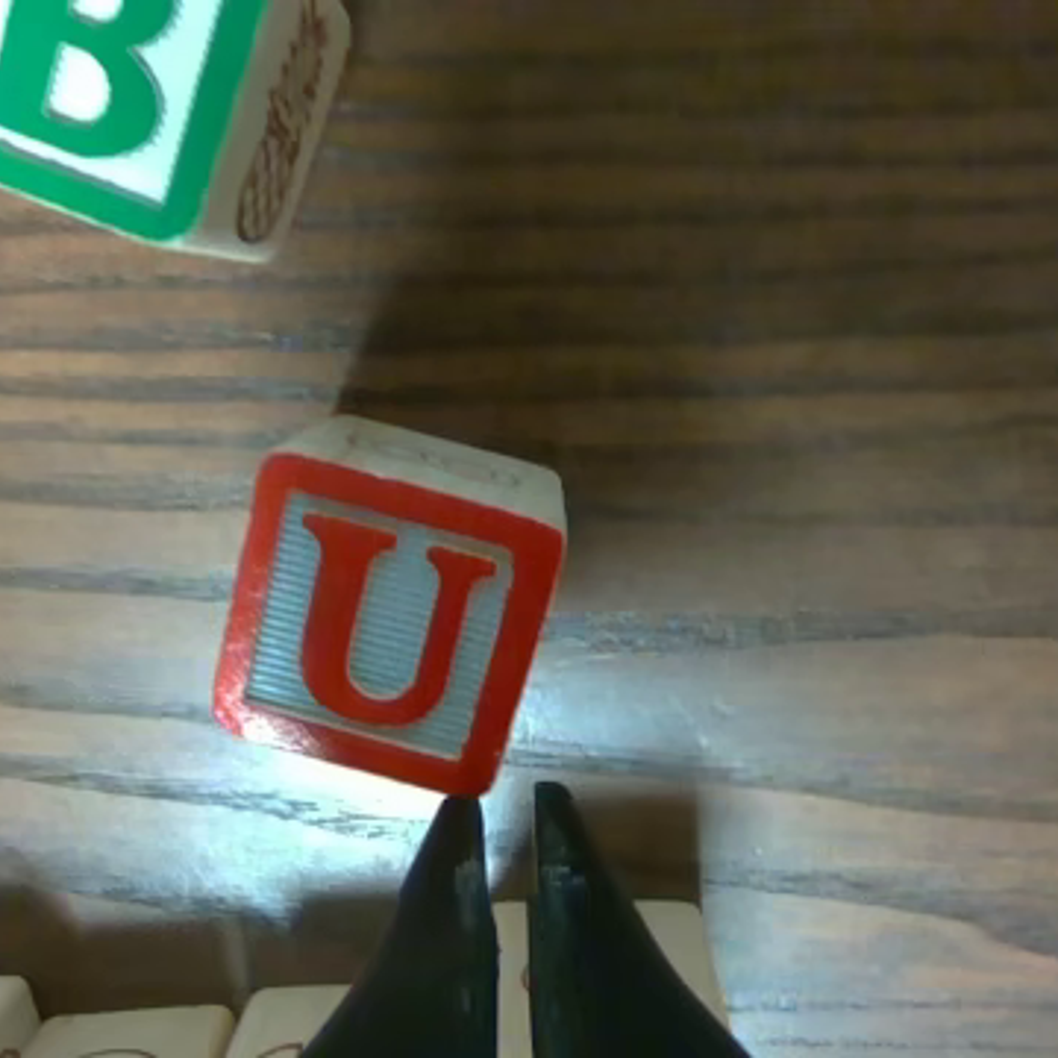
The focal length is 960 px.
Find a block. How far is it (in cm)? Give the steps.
Location: (404, 548)
Endpoints: (241, 562), (537, 640)
Size in the image = sqrt((537 - 241)^2 + (640 - 562)^2) = 306 px
Actual size ≈ 3.0 cm
Depth = focal length * actual size / size in the image = 960 * 3.0 / 306 = 9.4 cm
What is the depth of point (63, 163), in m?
0.086
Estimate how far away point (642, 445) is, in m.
0.118
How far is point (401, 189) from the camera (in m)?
0.113
